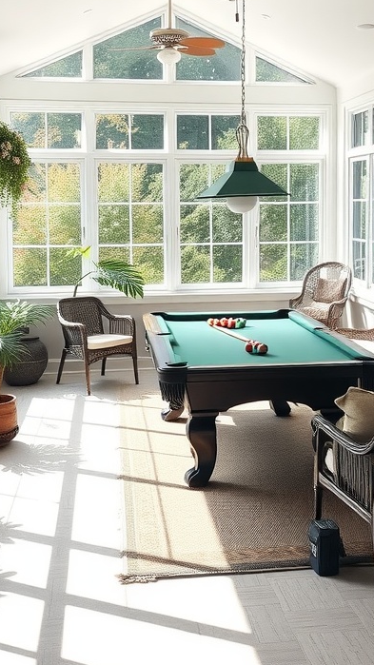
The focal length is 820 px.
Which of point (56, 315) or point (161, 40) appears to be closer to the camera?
point (161, 40)

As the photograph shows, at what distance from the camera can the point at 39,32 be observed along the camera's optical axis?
717 cm

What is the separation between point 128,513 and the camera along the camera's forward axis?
15.0 feet

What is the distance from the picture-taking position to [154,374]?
8.30m

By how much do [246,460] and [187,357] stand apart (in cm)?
93

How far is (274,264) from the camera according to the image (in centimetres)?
894

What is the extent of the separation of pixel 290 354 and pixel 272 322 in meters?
1.31

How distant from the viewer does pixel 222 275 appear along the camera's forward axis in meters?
8.88

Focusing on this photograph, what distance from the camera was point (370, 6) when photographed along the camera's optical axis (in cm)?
602

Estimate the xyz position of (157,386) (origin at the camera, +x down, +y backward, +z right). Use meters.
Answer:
(0.50, -7.70, -0.27)

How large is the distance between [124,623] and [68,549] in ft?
2.72

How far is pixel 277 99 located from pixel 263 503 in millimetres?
5348

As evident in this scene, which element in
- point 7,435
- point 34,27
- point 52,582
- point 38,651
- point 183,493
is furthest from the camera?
point 34,27

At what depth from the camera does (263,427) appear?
6241 mm

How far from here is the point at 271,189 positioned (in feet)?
18.0

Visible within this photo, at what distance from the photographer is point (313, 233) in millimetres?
9004

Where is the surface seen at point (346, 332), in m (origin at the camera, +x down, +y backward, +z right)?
(0.00, -7.24, 1.41)

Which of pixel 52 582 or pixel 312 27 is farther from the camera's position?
pixel 312 27

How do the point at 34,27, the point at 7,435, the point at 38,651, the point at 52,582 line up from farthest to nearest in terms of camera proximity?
the point at 34,27
the point at 7,435
the point at 52,582
the point at 38,651

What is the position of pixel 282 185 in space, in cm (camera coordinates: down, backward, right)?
(-159, -884, 103)

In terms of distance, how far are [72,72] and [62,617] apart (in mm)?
6356

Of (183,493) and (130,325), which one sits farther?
(130,325)

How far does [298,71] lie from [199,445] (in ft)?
17.4
